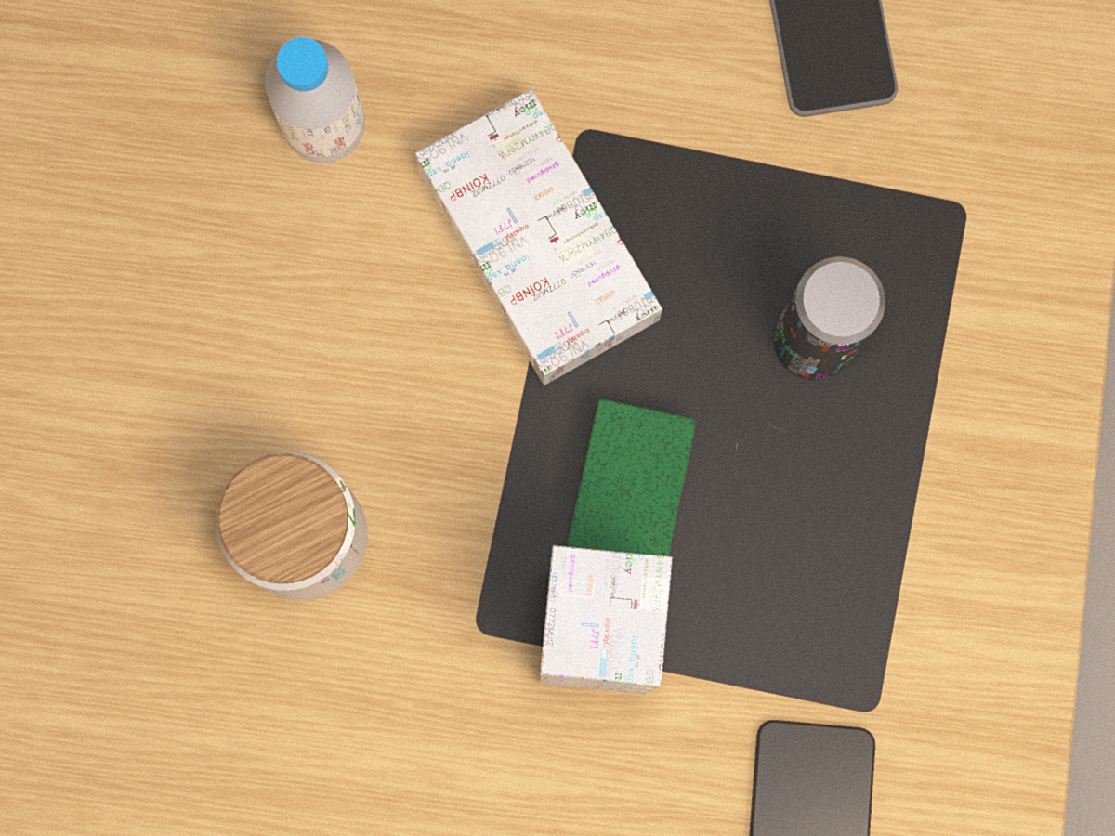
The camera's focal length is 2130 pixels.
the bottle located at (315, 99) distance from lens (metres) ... 1.30
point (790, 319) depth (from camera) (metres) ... 1.29
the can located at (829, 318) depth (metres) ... 1.25
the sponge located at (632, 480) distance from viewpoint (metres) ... 1.34
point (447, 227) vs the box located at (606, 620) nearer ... box located at (606, 620)
